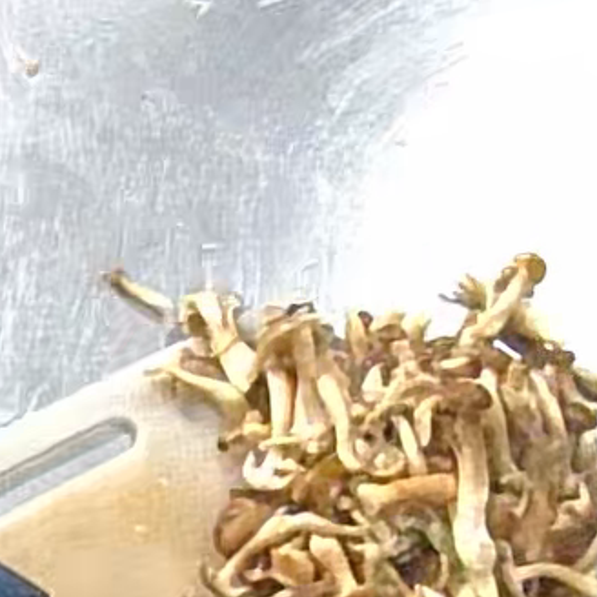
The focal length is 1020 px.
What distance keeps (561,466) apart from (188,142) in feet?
1.064

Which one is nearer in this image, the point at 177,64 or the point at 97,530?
the point at 97,530

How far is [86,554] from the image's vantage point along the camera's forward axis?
54.4 centimetres

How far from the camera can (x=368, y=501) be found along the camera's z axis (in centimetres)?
51.9

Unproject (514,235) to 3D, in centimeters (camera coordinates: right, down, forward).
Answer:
(13.7, -4.0, 65.2)

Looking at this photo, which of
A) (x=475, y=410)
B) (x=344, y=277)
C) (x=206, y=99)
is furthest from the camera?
(x=206, y=99)

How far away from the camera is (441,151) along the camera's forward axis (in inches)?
27.07

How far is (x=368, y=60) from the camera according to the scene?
2.413ft

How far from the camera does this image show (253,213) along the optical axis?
66.9 cm

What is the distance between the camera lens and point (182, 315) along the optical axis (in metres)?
0.618

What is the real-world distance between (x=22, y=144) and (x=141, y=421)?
0.223m

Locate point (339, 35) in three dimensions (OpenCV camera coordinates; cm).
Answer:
(3.0, -19.3, 74.6)

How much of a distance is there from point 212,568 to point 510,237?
0.279 metres

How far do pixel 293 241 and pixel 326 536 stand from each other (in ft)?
0.675

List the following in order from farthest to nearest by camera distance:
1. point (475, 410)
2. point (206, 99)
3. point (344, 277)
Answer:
point (206, 99) > point (344, 277) > point (475, 410)

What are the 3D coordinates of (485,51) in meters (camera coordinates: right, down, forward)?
(0.134, -0.178, 0.733)

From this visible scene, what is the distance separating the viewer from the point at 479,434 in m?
0.536

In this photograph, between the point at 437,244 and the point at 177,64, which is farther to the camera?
the point at 177,64

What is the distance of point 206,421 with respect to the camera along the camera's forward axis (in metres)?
0.585

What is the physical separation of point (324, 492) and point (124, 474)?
0.115 metres

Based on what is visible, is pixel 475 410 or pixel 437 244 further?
pixel 437 244

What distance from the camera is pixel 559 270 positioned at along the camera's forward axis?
2.110 ft

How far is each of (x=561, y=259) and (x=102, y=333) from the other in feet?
0.943
